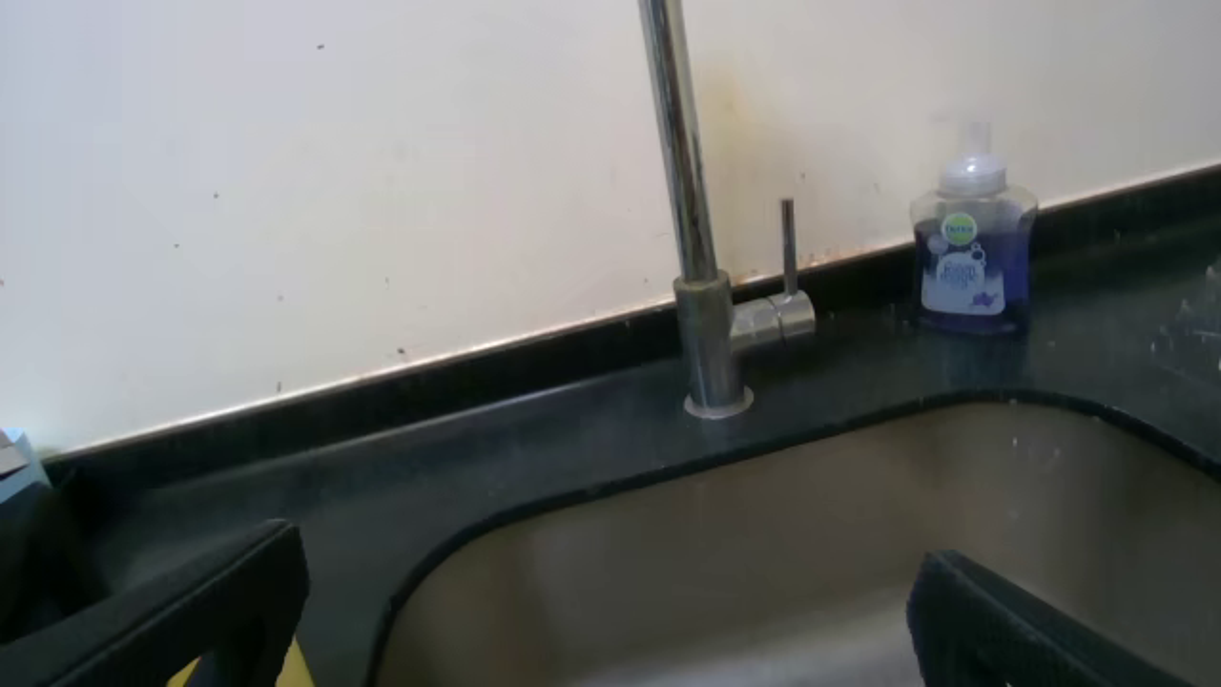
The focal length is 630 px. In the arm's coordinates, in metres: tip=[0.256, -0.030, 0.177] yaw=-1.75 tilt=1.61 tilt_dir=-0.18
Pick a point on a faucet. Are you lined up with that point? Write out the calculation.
Faucet: pixel (687, 250)
Spot straight below the gripper: below the picture
Gap right in the picture ≈ 0.031 m
Gap up in the picture ≈ 0.327 m
Picture right, in the arm's axes = (cos(yaw), sin(yaw)) = (cos(-1.75), sin(-1.75)) = (-0.178, -0.984)
Picture up, in the arm's axes = (-sin(yaw), cos(yaw)) = (0.984, -0.178)
Move = gap right × picture right + gap up × picture up = 0.031 × (-0.178, -0.984) + 0.327 × (0.984, -0.178) = (0.316, -0.089) m
Goal = tip + move = (0.256, -0.030) + (0.316, -0.089) = (0.572, -0.119) m
Length of the move = √(0.316² + (-0.089)²) = 0.328 m
Lined up (within 0.02 m)? 0.328 ≥ 0.02, so no
